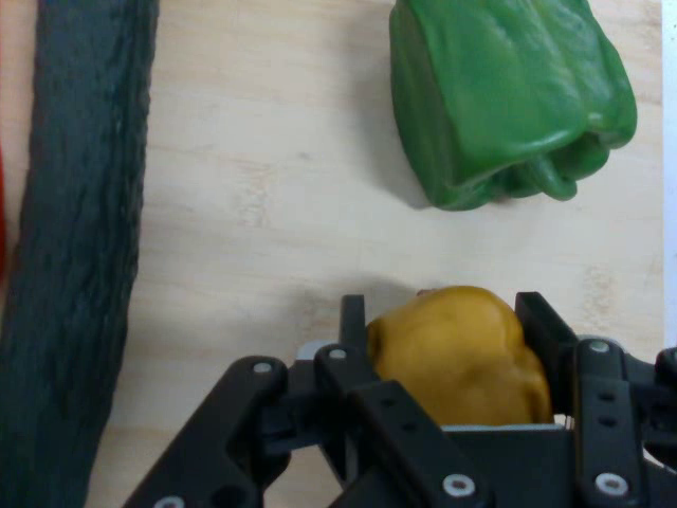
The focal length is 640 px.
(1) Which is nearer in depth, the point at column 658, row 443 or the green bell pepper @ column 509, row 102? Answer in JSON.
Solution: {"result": "point at column 658, row 443"}
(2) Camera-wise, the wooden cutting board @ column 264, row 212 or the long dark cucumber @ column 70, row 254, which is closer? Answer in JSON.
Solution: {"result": "long dark cucumber"}
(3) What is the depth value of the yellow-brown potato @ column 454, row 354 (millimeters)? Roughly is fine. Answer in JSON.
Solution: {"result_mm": 167}
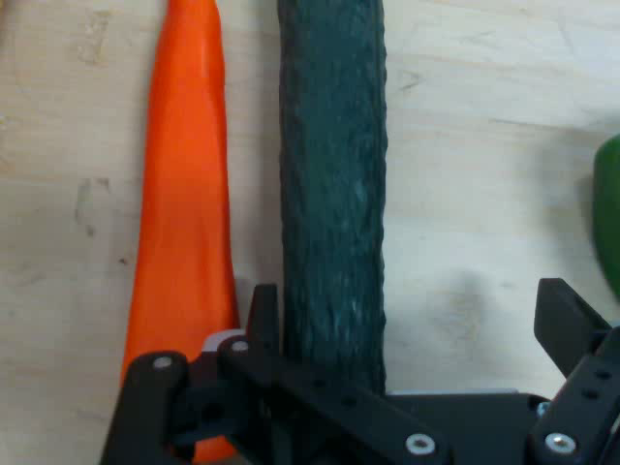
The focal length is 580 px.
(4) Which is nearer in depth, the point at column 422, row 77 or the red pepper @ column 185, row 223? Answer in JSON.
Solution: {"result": "red pepper @ column 185, row 223"}
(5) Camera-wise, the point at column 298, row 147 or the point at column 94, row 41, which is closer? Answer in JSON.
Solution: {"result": "point at column 298, row 147"}
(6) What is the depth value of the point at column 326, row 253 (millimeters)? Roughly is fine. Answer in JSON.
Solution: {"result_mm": 184}
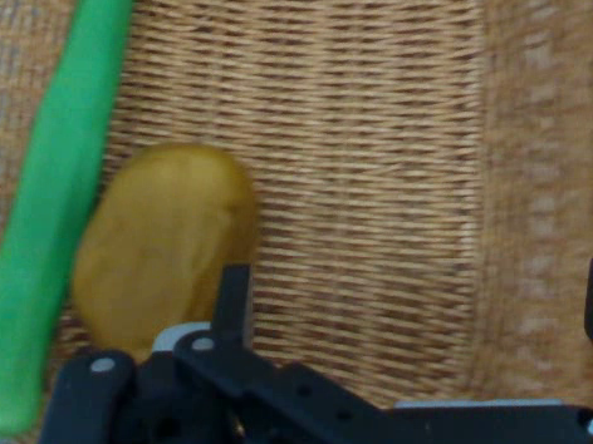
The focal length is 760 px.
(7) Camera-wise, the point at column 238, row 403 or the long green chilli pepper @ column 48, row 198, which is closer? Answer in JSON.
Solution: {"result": "point at column 238, row 403"}
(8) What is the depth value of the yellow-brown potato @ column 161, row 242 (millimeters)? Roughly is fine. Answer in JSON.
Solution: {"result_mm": 267}
